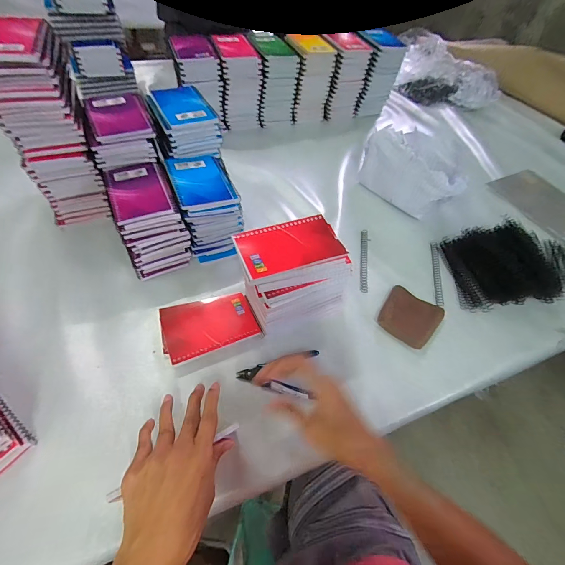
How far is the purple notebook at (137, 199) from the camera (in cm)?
48.9
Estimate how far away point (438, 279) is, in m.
0.57
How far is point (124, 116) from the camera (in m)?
0.50
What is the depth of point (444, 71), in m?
0.91
